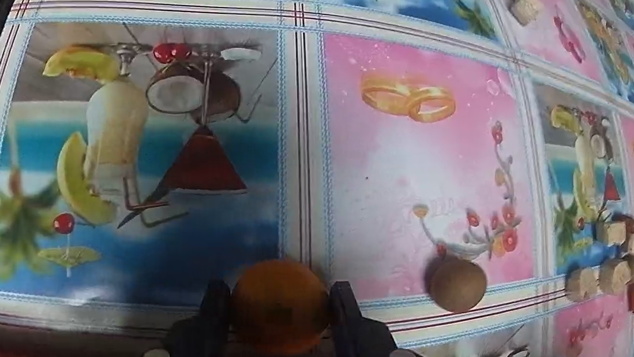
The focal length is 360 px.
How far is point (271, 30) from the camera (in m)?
0.156
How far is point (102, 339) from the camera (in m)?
0.119
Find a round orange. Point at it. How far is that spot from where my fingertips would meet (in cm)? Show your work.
Where the fingertips would meet: at (279, 292), depth ≈ 13.1 cm
Round orange: at (278, 299), depth ≈ 11.0 cm
Forward = object depth - fingertip depth = 11.0 - 13.1 = -2.1 cm
Right of the fingertips ≈ 0.0 cm
Down from the fingertips ≈ -0.3 cm
Straight-line distance = sqrt(forward^2 + right^2 + down^2) = sqrt((-2.1)^2 + 0.0^2 + (-0.3)^2) = 2.1 cm
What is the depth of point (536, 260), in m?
0.159
